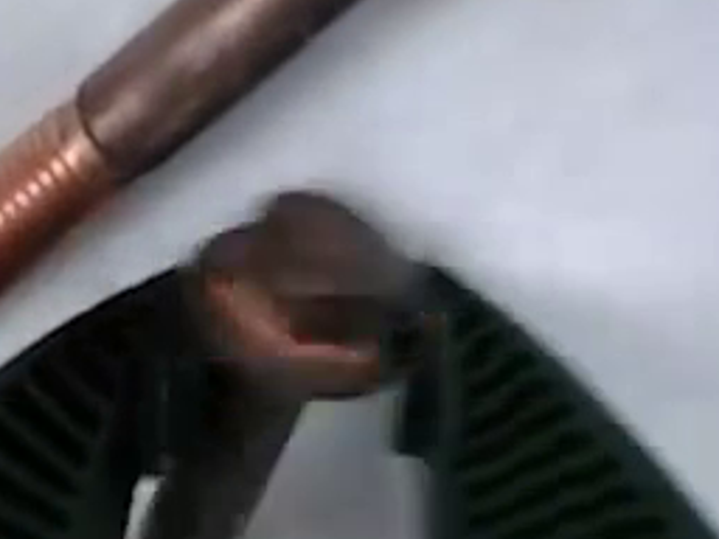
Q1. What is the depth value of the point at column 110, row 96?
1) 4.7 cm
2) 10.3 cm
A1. 2

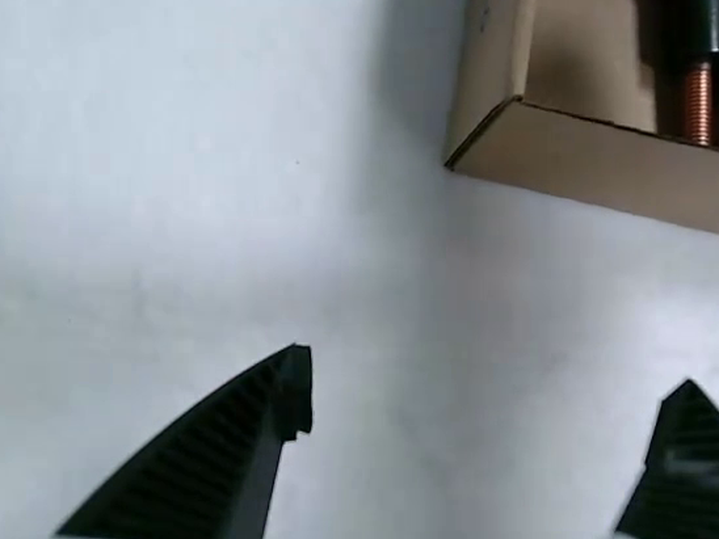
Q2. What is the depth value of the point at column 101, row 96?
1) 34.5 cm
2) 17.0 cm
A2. 2

